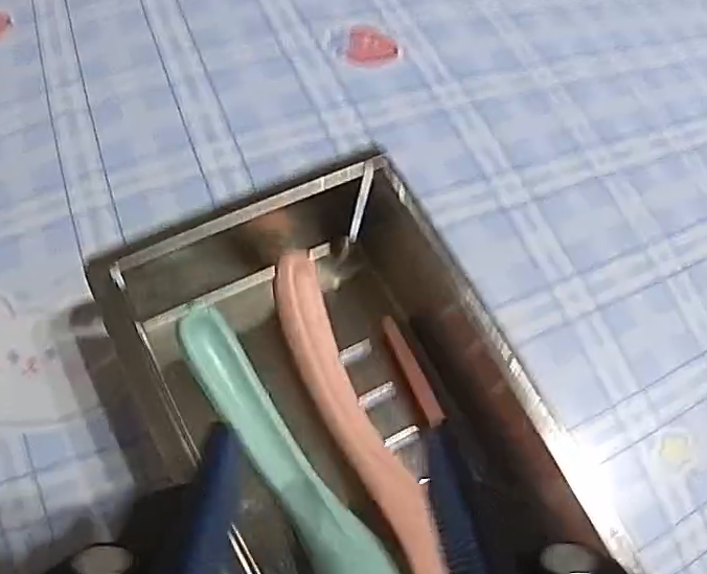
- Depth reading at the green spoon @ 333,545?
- Approximately 0.173 m.
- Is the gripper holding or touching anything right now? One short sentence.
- It doesn't look to be holding anything, though its fingers are close to the utensils in the metal tray.
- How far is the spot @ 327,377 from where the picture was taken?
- It's about 0.195 m away.
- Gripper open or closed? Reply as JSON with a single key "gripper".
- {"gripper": "open"}
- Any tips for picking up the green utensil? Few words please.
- Grip across the handle, lift gently.
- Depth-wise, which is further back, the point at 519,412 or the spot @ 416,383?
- The spot @ 416,383 is the more distant one.
